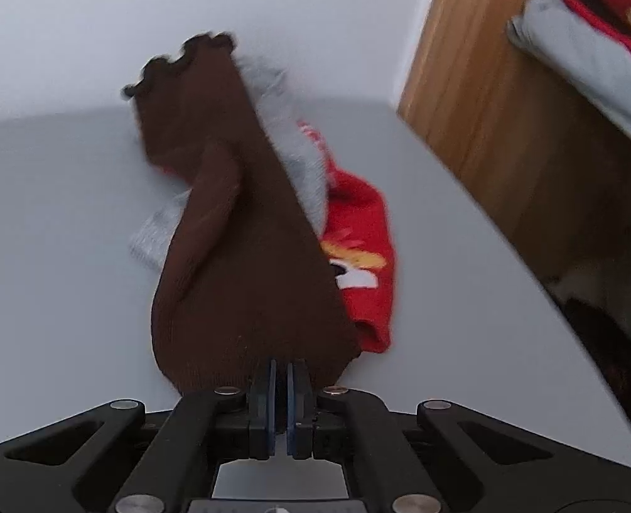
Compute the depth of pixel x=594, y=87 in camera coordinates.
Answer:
The photo places pixel x=594, y=87 at a depth of 25.1 cm.
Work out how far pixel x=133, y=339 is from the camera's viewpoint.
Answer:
The distance between the camera and pixel x=133, y=339 comes out to 16.8 cm.
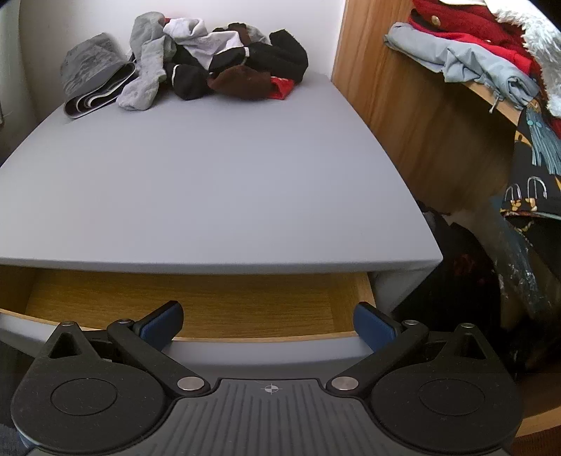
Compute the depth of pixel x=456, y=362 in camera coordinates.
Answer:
The photo places pixel x=456, y=362 at a depth of 5.5 cm.
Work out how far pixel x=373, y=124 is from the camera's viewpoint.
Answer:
The distance between the camera and pixel x=373, y=124 comes out to 37.8 cm.
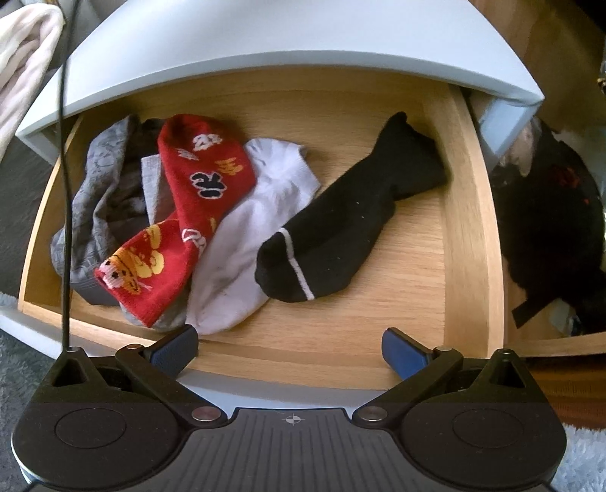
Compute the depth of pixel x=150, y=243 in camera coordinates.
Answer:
The photo places pixel x=150, y=243 at a depth of 16.6 cm.
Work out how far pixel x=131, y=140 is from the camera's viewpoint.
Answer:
The distance between the camera and pixel x=131, y=140 comes out to 18.9 cm.
